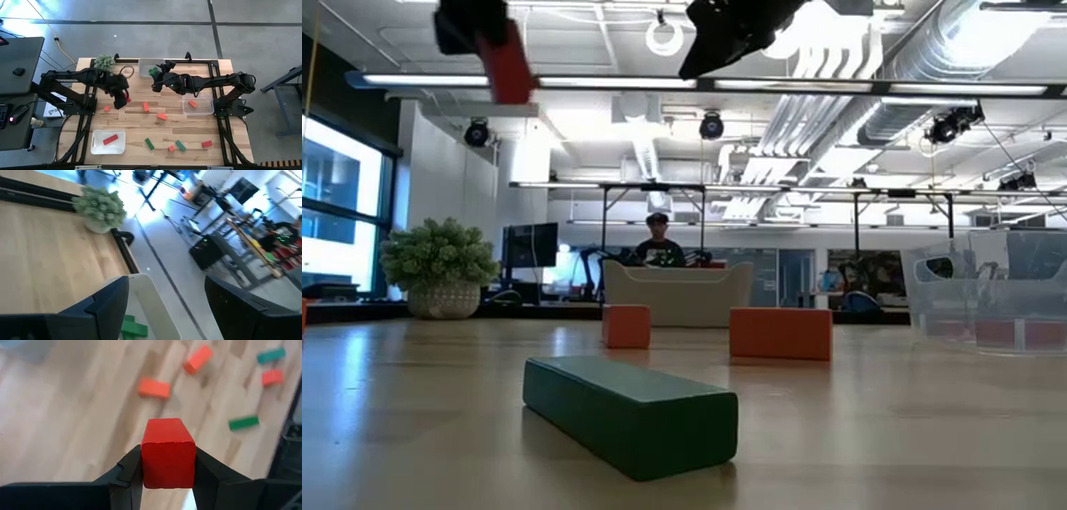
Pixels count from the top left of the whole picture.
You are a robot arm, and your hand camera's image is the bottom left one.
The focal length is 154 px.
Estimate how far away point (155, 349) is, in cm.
34.2
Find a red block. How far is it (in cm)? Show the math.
Pixel: (168, 452)
Edges: (141, 454), (196, 452)
Apparent span = √((196 - 141)² + (454 - 452)²) = 55 px
Real span ≈ 3.0 cm
Depth = focal length × real span / apparent span = 154 × 3.0 / 55 = 8.4 cm
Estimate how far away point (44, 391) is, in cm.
29.7
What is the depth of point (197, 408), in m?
0.36
